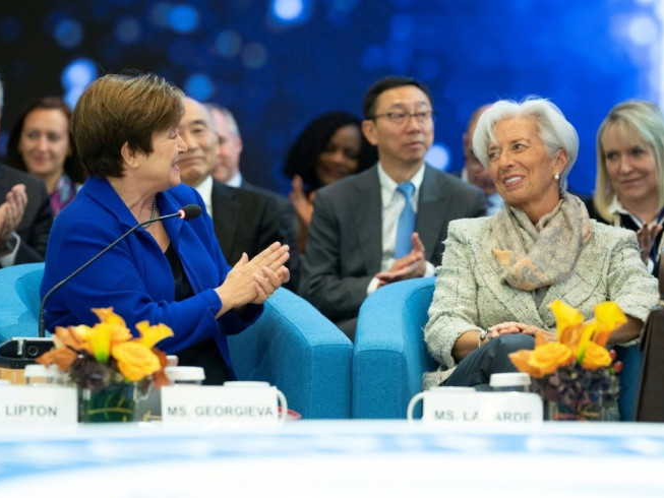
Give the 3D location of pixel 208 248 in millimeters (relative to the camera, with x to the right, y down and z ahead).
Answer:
(-356, -1, 7643)

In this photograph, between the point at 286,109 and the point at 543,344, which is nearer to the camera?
the point at 543,344

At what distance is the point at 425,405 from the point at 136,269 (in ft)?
6.09

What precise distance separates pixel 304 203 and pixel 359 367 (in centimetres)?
589

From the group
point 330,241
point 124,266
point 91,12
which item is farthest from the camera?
point 91,12

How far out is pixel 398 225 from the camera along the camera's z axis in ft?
35.0

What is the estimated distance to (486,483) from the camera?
2913mm

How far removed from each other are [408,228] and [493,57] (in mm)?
3264

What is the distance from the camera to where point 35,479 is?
2.91 metres

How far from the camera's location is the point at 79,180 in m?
12.5

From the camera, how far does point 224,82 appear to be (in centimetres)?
1369

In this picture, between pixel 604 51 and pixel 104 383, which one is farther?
pixel 604 51

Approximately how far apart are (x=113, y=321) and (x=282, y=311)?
103 inches

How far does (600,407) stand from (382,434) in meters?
1.68

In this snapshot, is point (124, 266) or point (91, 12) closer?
point (124, 266)

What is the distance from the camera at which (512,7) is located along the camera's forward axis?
1374 centimetres

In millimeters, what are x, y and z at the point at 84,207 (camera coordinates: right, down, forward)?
(-654, -109, 6993)

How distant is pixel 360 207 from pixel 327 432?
690 centimetres

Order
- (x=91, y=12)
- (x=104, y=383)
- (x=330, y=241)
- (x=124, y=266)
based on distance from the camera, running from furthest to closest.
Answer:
(x=91, y=12) > (x=330, y=241) > (x=124, y=266) > (x=104, y=383)

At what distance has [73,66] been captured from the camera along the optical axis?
13447 millimetres

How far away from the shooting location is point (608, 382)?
5432 mm

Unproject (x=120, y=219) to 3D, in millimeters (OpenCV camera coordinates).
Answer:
(-560, -79, 6994)

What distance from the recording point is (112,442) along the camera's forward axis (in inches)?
139
